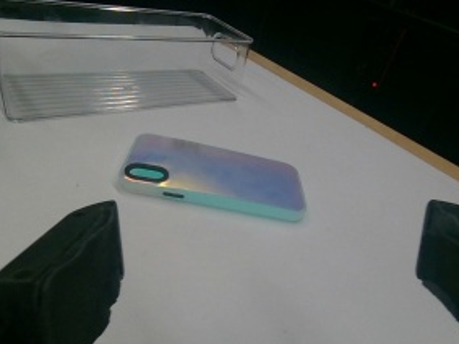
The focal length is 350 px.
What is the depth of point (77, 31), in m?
0.407
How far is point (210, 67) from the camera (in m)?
0.437
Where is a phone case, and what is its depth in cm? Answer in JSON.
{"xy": [177, 169], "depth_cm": 27.8}
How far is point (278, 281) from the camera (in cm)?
22.5
